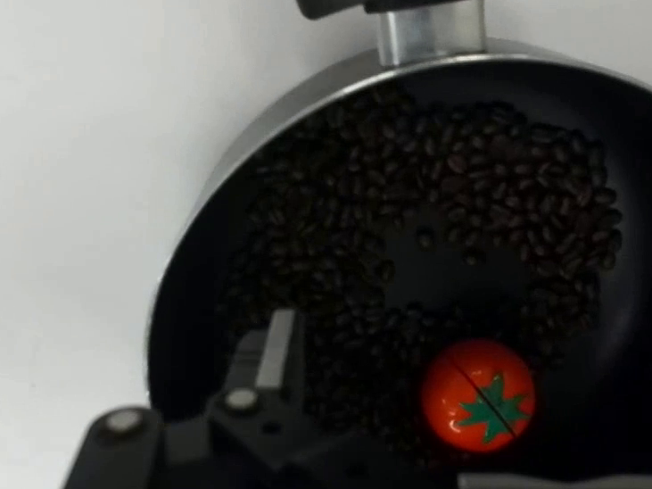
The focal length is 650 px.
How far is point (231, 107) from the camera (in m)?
0.313
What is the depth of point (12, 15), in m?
0.290
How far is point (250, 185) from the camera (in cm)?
32.0
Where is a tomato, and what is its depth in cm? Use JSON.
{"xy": [478, 395], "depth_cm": 33.3}
